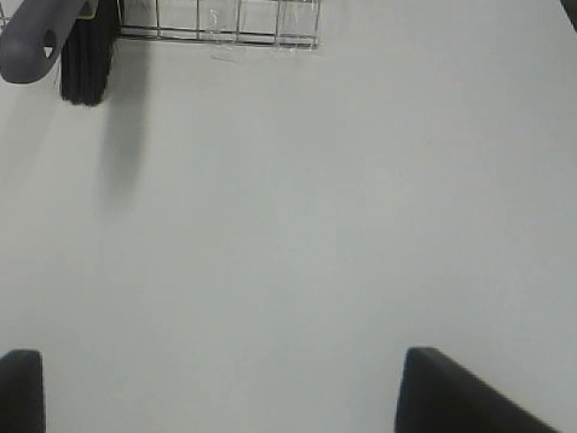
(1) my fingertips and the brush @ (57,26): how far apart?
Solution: 30.5 cm
